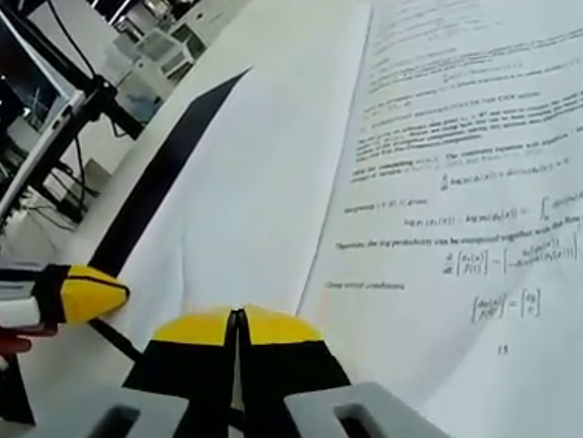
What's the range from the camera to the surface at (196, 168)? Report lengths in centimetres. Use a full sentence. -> The range from the camera to the surface at (196, 168) is 27.3 cm.
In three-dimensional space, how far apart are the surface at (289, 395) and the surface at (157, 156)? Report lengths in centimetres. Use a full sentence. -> Between the surface at (289, 395) and the surface at (157, 156), the distance is 37.1 cm.
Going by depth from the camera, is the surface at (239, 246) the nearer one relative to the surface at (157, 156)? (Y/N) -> Y
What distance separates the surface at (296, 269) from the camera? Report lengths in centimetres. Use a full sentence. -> By my estimate, the surface at (296, 269) is 13.5 cm from the camera.
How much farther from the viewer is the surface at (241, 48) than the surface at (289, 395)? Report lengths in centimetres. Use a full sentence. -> Depth-wise, the surface at (241, 48) exceeds the surface at (289, 395) by 39.0 cm.
